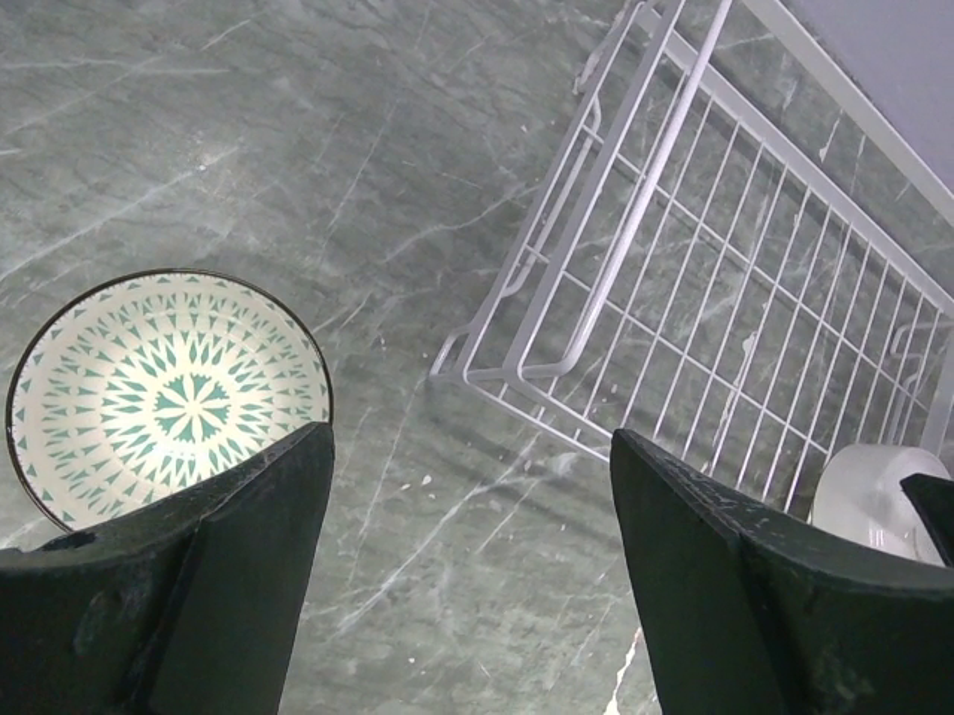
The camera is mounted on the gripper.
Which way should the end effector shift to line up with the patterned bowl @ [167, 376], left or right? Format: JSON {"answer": "left"}
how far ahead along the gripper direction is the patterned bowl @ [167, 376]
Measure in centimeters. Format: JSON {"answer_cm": 8.6}
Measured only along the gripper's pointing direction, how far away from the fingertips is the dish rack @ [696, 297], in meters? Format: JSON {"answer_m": 0.234}
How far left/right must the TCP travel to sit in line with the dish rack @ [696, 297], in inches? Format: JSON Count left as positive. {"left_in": -6.3}
